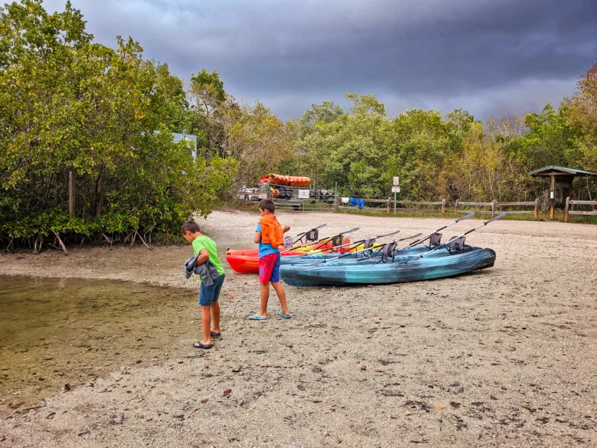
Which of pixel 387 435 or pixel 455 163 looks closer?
pixel 387 435

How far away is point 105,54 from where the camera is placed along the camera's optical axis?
11.9 metres

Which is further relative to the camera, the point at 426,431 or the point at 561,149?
the point at 561,149

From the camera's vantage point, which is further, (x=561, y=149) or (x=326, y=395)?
(x=561, y=149)

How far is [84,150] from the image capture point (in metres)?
11.1

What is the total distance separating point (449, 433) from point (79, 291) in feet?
23.5

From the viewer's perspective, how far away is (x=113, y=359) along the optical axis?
197 inches

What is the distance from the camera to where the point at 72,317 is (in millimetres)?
6752

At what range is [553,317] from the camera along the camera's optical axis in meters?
6.14

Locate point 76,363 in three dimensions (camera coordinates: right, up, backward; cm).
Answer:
(-229, -144, -493)

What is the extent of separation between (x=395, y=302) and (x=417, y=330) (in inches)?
57.3

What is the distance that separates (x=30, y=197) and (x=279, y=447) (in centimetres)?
1100

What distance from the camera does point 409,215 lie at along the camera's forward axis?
2722 cm

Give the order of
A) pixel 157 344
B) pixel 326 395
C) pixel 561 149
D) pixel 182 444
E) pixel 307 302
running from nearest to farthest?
pixel 182 444 < pixel 326 395 < pixel 157 344 < pixel 307 302 < pixel 561 149

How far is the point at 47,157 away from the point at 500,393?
34.0 ft

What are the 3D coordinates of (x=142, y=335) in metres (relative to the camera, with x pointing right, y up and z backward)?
(-1.93, -1.37, -5.89)

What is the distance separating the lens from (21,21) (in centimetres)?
1128

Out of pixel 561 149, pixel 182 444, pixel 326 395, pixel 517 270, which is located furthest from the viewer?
pixel 561 149

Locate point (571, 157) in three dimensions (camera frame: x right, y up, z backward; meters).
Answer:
(14.56, 3.54, -25.46)

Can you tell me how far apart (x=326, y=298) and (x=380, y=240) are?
25.9 feet

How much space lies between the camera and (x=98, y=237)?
12785 mm

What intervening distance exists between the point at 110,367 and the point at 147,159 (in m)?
9.27

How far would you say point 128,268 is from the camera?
35.1 ft
